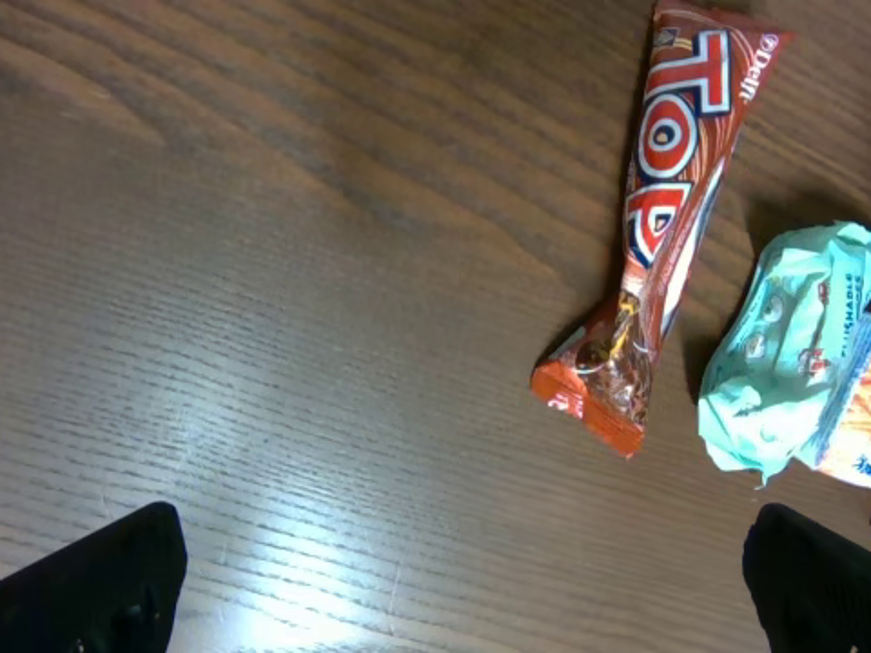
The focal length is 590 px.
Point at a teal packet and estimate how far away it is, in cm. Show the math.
Position in the image: (775, 370)
Edges: (730, 469), (847, 223)
Size in the image = √((847 - 730)² + (469 - 223)²) = 272 px
Real size ≈ 11.4 cm
Distance from the camera = focal length · real size / size in the image = 590 · 11.4 / 272 = 24.7 cm
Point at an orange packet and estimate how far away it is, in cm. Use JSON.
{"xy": [715, 51], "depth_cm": 21.5}
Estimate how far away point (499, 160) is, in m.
0.238
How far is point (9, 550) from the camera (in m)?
0.234
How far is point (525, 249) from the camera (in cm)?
24.7
